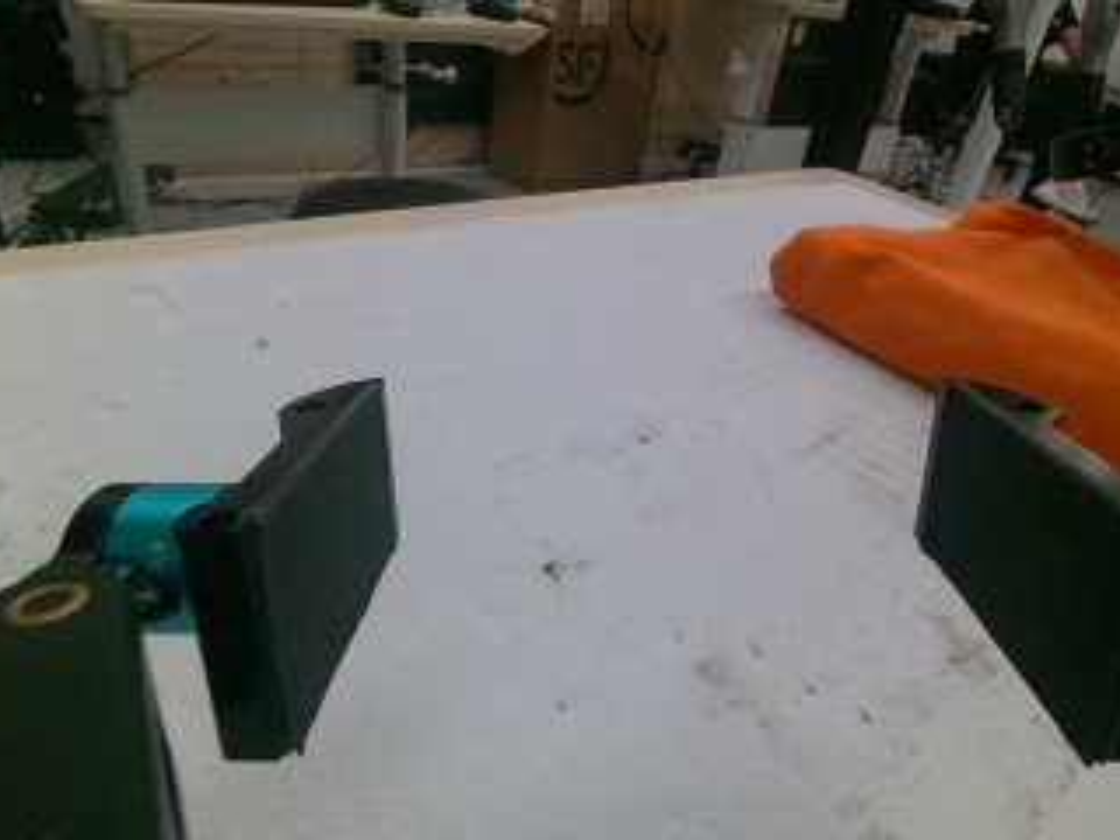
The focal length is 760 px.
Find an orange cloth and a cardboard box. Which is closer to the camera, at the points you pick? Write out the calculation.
Orange cloth: at (995, 302), depth ≈ 32.6 cm
Cardboard box: at (572, 89), depth ≈ 253.8 cm
Comparison: 32.6 < 253.8
Closer: orange cloth
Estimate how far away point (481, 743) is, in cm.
16.6
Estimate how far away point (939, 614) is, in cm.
22.1
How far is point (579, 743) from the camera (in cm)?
16.9
